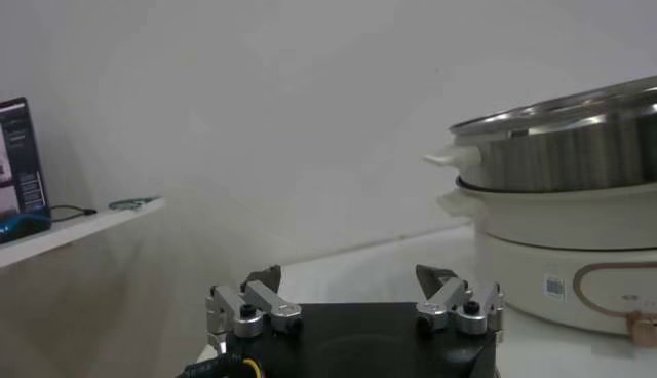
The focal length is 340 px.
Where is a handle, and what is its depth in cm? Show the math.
Pixel: (459, 156)
Endpoints: (425, 156), (480, 158)
Apparent size = √((480 − 425)² + (158 − 156)²) = 55 px
Physical size ≈ 6.7 cm
Distance = focal length × physical size / apparent size = 340 × 6.7 / 55 = 41.4 cm
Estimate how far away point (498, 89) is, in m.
0.67
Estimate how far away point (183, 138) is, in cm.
73.1
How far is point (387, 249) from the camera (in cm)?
69.9
